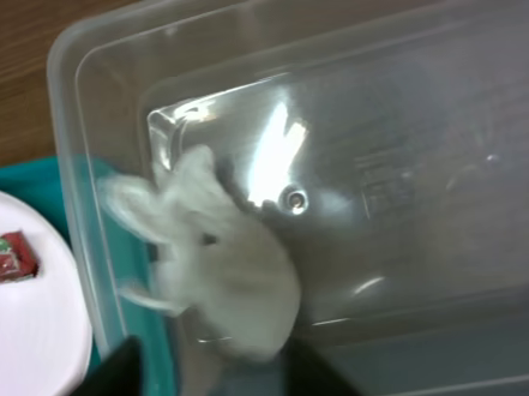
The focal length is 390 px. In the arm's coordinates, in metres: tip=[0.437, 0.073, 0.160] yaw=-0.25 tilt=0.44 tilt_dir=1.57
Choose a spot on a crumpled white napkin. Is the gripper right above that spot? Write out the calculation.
Crumpled white napkin: pixel (222, 270)
Where the gripper would land: (240, 273)
Gap right in the image ≈ -0.010 m
Gap up in the image ≈ 0.002 m
Image right, in the arm's axes = (cos(yaw), sin(yaw)) = (cos(-0.25), sin(-0.25)) = (0.969, -0.247)
Image up, in the arm's axes = (-sin(yaw), cos(yaw)) = (0.247, 0.969)
Move = gap right · image right + gap up · image up = -0.010 · (0.969, -0.247) + 0.002 · (0.247, 0.969) = (-0.009, 0.004) m
New position = tip + move = (0.437, 0.073) + (-0.009, 0.004) = (0.428, 0.077) m
Distance to move = √((-0.009)² + 0.004²) = 0.010 m
Lined up (within 0.02 m)? 0.010 < 0.02, so yes
